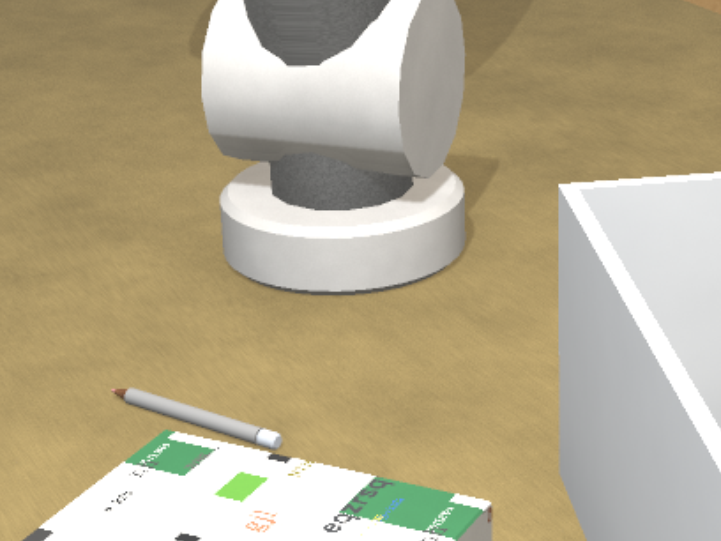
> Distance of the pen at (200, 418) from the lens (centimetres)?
approx. 80.3 cm
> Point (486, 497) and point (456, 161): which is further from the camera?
point (456, 161)
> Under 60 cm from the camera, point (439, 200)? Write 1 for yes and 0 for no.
0
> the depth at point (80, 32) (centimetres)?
approx. 136.3 cm
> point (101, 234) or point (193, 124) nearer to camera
point (101, 234)
